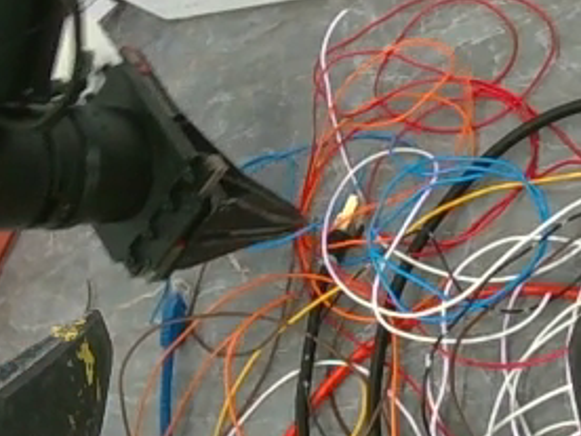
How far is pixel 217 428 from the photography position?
1.431ft

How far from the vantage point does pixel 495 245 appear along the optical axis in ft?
1.286

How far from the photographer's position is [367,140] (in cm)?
47.7

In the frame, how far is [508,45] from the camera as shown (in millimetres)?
453

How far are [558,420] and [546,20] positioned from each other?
225 mm

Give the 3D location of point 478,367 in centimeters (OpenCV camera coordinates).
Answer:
(8.5, 6.7, 36.4)

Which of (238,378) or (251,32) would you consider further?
(251,32)

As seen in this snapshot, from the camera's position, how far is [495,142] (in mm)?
423

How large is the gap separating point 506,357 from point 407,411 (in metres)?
0.051

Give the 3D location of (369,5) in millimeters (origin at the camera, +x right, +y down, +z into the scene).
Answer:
(52, -139, 536)

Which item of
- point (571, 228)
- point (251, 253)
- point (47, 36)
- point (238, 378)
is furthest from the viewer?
point (251, 253)

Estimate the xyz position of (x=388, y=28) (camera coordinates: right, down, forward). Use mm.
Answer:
(62, -119, 516)

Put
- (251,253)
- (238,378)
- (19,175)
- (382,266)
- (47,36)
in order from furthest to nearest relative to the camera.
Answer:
(251,253) > (238,378) > (382,266) > (19,175) > (47,36)

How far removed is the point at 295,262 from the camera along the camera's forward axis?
0.463 m

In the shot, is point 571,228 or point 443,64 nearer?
point 571,228

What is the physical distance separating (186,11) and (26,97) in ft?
1.076

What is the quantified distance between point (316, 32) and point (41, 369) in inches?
18.14

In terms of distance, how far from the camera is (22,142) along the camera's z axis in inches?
13.41

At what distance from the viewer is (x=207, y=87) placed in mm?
595

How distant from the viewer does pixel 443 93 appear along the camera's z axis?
461 millimetres

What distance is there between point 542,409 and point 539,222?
0.093 m

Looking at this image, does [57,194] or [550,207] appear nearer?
[57,194]

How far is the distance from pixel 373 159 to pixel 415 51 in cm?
7.7
